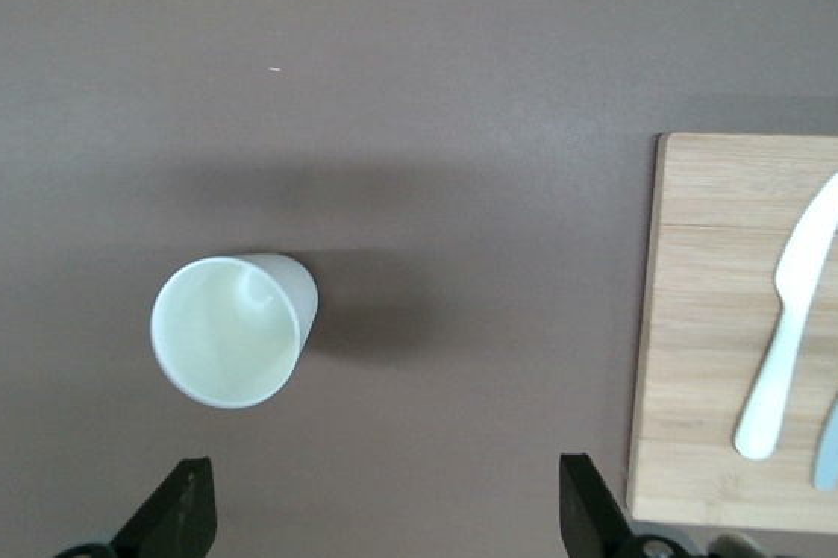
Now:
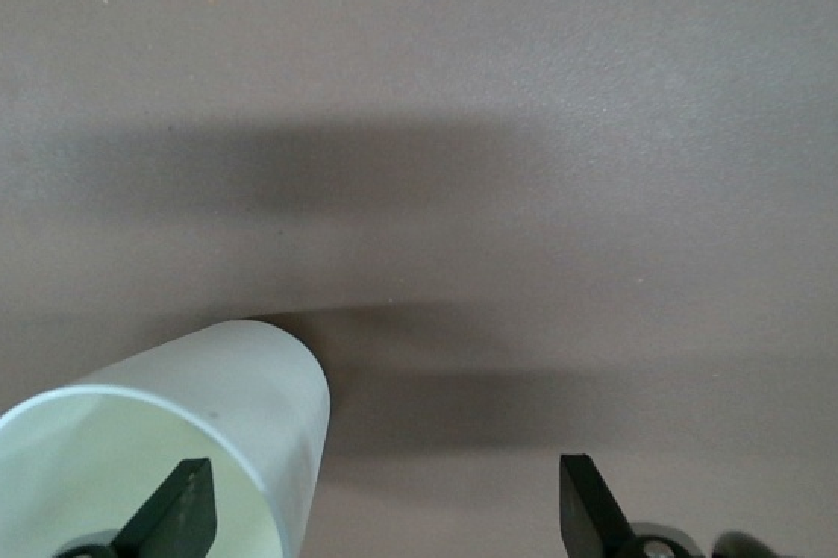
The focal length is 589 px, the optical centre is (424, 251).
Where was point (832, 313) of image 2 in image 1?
[588, 265]
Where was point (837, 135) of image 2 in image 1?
[588, 171]
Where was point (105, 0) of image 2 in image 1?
[211, 79]
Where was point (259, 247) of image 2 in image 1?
[285, 215]
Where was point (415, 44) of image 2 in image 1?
[374, 112]
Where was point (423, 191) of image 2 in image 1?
[375, 189]
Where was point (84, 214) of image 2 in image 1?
[188, 192]
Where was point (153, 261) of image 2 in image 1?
[225, 220]
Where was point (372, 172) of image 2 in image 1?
[348, 177]
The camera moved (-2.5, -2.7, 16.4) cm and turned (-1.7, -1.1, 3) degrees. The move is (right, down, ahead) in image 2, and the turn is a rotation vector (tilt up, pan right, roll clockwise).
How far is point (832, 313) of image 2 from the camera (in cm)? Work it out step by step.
In image 1: (588, 265)
Lens distortion: small
With the camera's turn undone = (588, 265) rotated by (1.7, 1.1, -3) degrees = (600, 239)
Disparity in x = 600 - 832 = -232 px
Pixels from centre = 600 - 424 = 176 px
Depth = (focal length * move right - pixels from centre * move ahead) / disparity = (589 * (-2.5) - 176 * 16.4) / (-232) = (-1472.5 - 2886.4) / (-232) = -4358.9 / (-232) = 18.8 cm
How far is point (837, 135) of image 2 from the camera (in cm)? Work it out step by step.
In image 1: (588, 171)
Lens distortion: small
With the camera's turn undone = (588, 171) rotated by (1.7, 1.1, -3) degrees = (596, 144)
Disparity in x = 596 - 837 = -241 px
Pixels from centre = 596 - 424 = 172 px
Depth = (focal length * move right - pixels from centre * move ahead) / disparity = (589 * (-2.5) - 172 * 16.4) / (-241) = (-1472.5 - 2820.8) / (-241) = -4293.3 / (-241) = 17.8 cm
